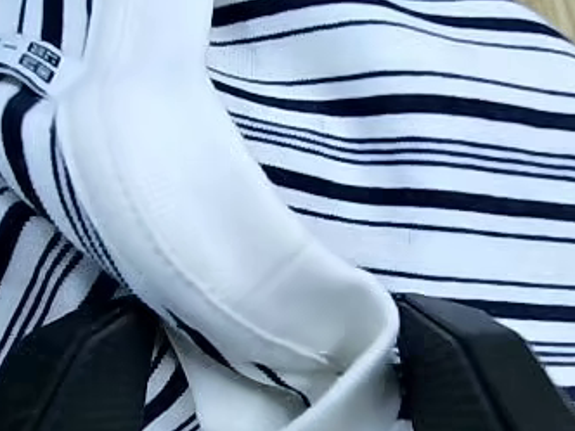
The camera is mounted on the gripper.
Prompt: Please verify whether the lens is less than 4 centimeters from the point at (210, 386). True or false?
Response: false

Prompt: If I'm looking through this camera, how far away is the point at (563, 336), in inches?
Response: 4.4 inches

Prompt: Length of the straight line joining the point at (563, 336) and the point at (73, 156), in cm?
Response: 10.3 centimeters

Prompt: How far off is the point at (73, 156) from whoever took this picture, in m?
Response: 0.080 meters

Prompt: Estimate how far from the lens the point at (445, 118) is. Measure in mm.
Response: 109 millimeters

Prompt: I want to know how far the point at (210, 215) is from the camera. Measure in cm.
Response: 8.1 centimeters

